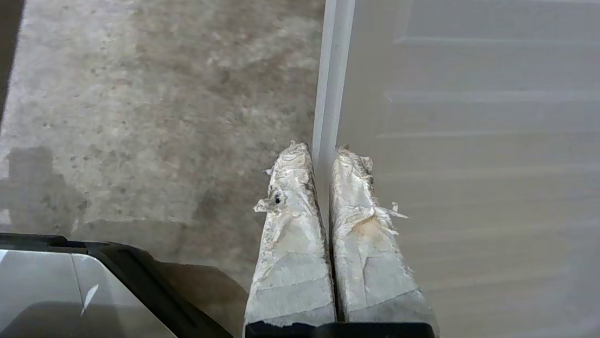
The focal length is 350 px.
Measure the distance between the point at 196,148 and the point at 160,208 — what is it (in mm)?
123

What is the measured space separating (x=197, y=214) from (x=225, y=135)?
147 millimetres

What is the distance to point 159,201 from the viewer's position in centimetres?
60.3

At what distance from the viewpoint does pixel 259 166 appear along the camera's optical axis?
60.8 centimetres

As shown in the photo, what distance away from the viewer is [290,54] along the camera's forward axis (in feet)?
2.050

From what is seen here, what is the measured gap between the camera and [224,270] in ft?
1.940

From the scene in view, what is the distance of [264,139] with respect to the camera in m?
0.611

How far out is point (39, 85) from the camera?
0.626 meters

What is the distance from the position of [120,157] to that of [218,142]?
0.592 feet

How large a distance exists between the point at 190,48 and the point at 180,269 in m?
0.394

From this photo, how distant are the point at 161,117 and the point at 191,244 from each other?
0.231m

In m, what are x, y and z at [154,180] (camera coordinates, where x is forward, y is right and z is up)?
(0.607, -0.257, -0.020)

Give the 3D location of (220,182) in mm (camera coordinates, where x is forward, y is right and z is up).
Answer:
(605, -140, -25)

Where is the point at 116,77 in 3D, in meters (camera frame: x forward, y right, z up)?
(0.625, -0.335, 0.166)

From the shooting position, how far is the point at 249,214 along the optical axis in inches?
23.68

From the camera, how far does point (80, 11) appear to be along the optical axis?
63.9 centimetres

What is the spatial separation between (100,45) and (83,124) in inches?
5.86

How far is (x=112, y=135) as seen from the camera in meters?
0.615
